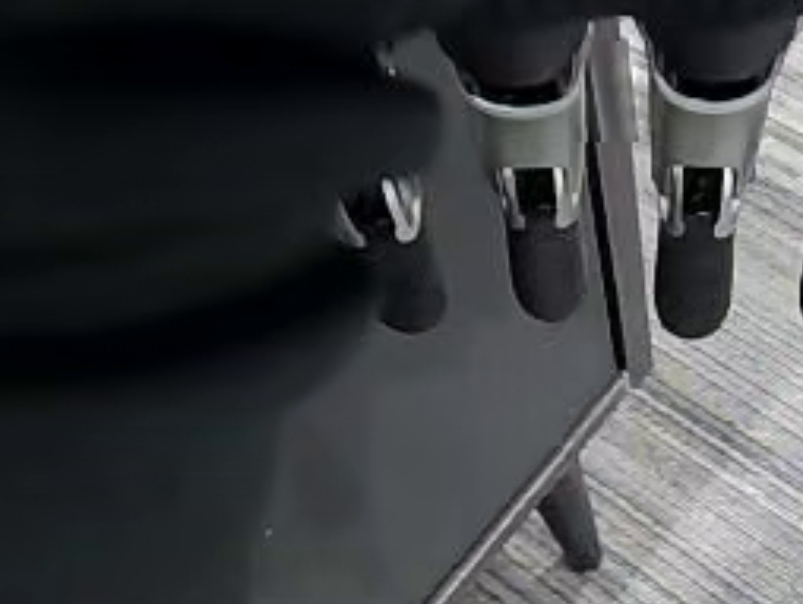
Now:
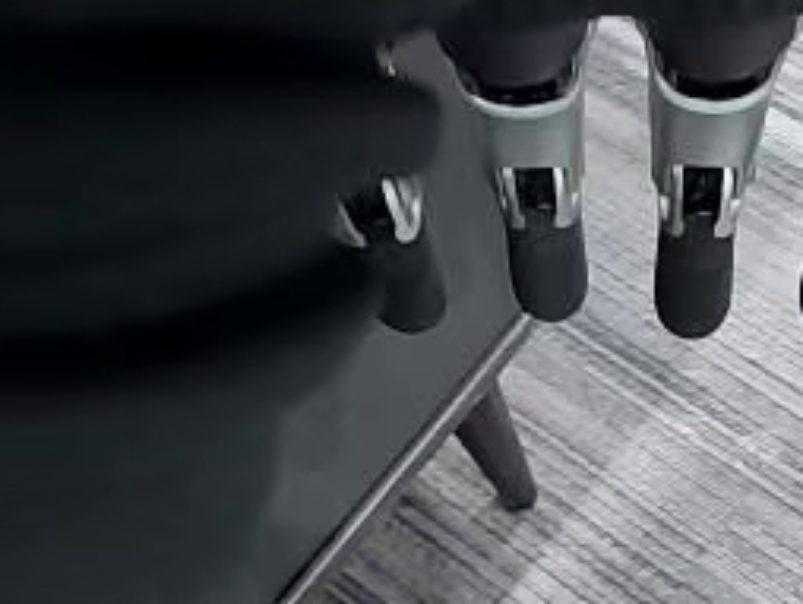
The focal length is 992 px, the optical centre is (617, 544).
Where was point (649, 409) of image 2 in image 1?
[714, 470]
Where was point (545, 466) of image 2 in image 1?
[610, 526]
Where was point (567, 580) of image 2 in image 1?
out of view
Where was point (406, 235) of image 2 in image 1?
on the gripper
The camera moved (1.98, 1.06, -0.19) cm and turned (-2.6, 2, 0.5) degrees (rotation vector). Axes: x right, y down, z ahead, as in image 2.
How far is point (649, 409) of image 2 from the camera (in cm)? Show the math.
Same point in image 1: (714, 470)
Lens distortion: small
Corrected for the turn = (714, 470) rotated by (2.6, -2, -0.5) degrees = (679, 424)
Disparity in x = 679 - 649 = 30 px
Pixels from centre = 679 - 617 = 62 px
Depth = (focal length * move right - pixels from centre * move ahead) / disparity = (992 * 1.98 - 62 * (-0.19)) / 30 = (1964.16 - (-11.78)) / 30 = 1975.94 / 30 = 65.9 cm
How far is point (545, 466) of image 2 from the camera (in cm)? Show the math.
Same point in image 1: (610, 526)
Lens distortion: small
Corrected for the turn = (610, 526) rotated by (2.6, -2, -0.5) degrees = (575, 481)
Disparity in x = 575 - 545 = 30 px
Pixels from centre = 575 - 617 = -42 px
Depth = (focal length * move right - pixels from centre * move ahead) / disparity = (992 * 1.98 - (-42) * (-0.19)) / 30 = (1964.16 - 7.98) / 30 = 1956.18 / 30 = 65.2 cm
